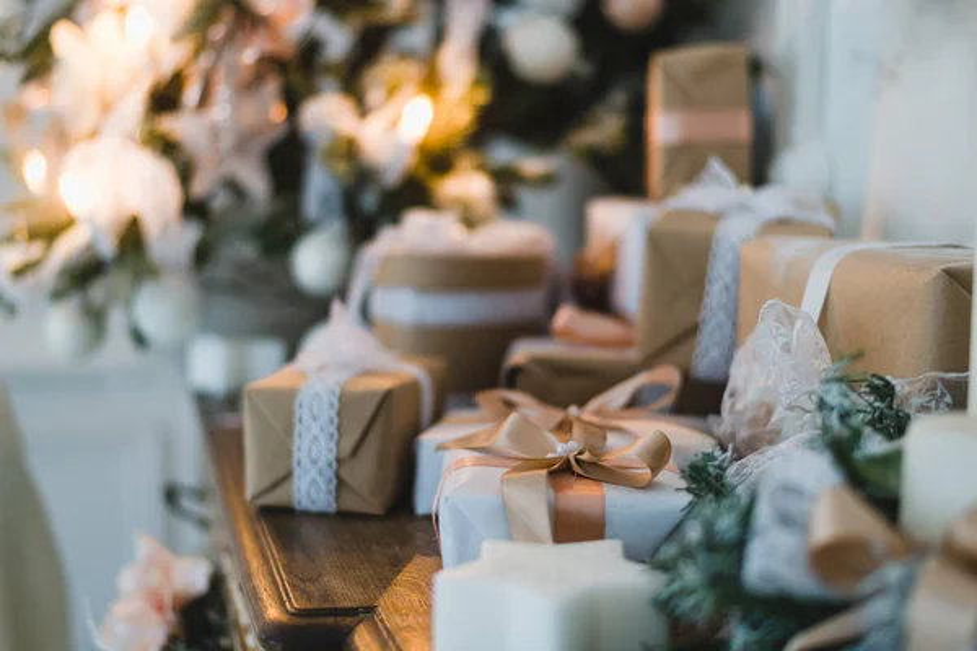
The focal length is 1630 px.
Guess how far the brown satin bow @ column 559, row 461 is from the lens. Roughly is fine.
Answer: The camera sees the brown satin bow @ column 559, row 461 at a depth of 0.98 metres.
What's the camera depth reading for the white pillar candle @ column 232, row 362? Roughly is fine.
Answer: Looking through the camera, the white pillar candle @ column 232, row 362 is about 1.66 metres away.
what depth is the white lace ribbon @ column 727, row 253 at
Roughly is fine.
Answer: The photo places the white lace ribbon @ column 727, row 253 at a depth of 1.16 metres.
is point column 536, row 511 nearer to camera compared to the wrapped present @ column 603, row 409
Yes or no?
Answer: Yes
Can you tell how far the gift box @ column 476, row 419 is from the camera? Roughly is fine.
Answer: The distance between the lens and the gift box @ column 476, row 419 is 1.15 metres.
How much deeper does point column 383, row 301 sit in the image than point column 943, row 393? Roughly is fine.
Answer: Taking point column 943, row 393 as the reference, point column 383, row 301 is farther away by 0.47 metres.
Give me the depth of point column 937, row 513. Roughly is fine.
Answer: The camera is separated from point column 937, row 513 by 0.78 metres.
